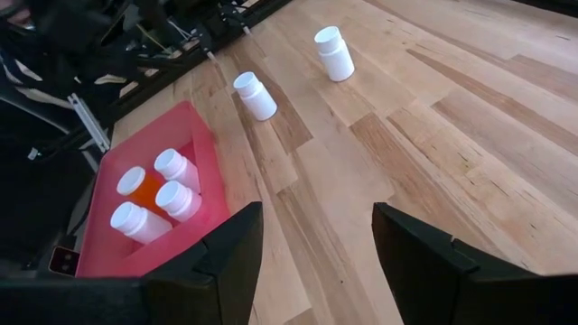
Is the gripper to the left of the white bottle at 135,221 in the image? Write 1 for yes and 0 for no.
0
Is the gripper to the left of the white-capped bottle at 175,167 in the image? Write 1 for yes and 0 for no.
0
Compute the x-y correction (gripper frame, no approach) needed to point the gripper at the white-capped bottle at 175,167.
left by 6.7 in, down by 3.5 in
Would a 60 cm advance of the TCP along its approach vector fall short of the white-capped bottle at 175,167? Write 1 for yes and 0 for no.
0
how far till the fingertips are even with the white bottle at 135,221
8.7 in
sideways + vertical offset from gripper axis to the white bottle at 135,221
left by 8.2 in, down by 5.6 in
